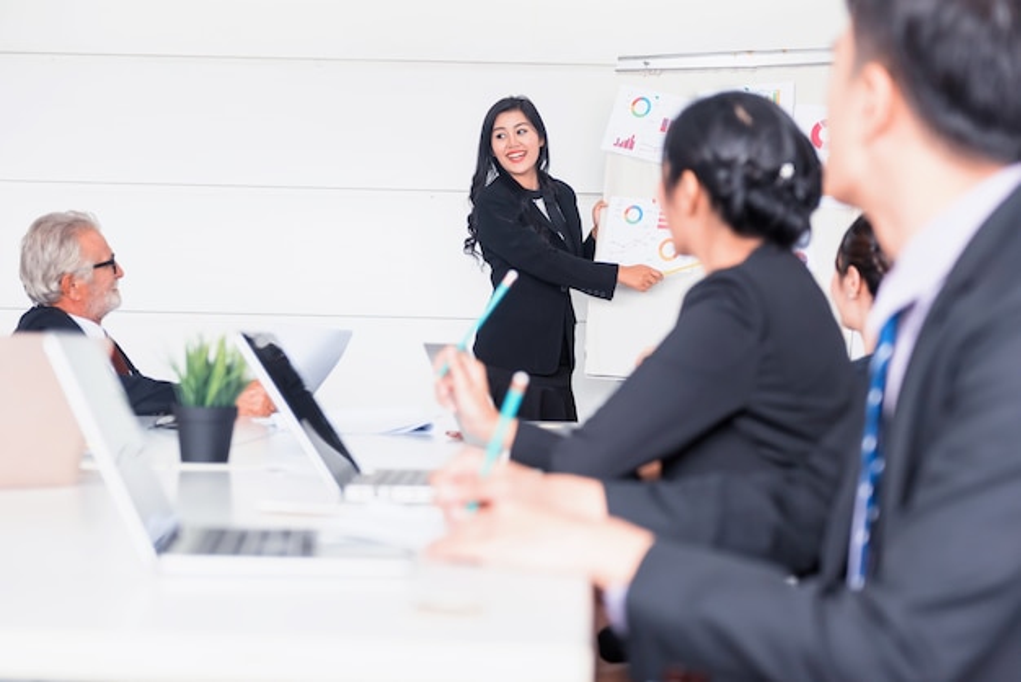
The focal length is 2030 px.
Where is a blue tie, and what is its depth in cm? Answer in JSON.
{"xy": [870, 457], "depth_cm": 181.3}
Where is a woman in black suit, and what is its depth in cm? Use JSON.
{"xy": [724, 322], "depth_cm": 234.9}
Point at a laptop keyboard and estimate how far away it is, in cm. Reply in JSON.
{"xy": [258, 542], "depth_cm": 214.1}
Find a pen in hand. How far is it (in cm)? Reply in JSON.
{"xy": [503, 425], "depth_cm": 211.1}
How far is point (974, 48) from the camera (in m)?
1.695
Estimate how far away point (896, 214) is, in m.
1.815
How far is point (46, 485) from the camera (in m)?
2.668
